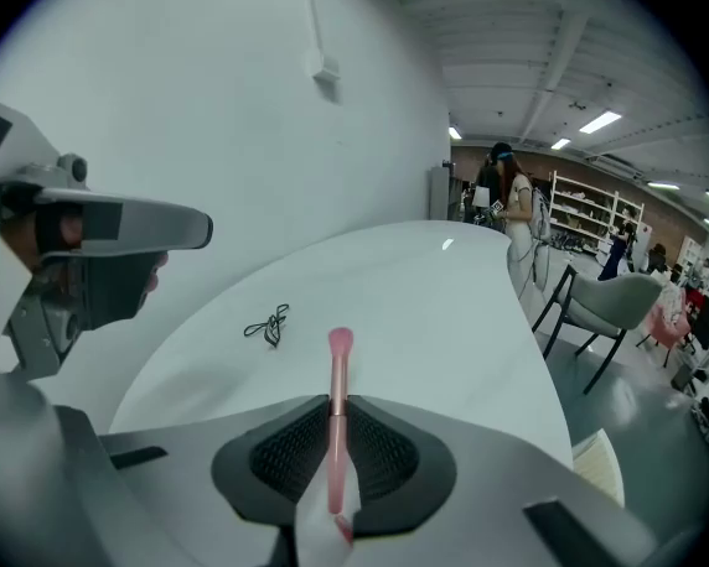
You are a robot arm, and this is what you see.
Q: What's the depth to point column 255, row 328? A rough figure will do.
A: 254 millimeters
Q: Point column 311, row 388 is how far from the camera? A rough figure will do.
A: 170 millimeters
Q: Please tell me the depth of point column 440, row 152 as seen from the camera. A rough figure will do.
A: 1446 millimeters
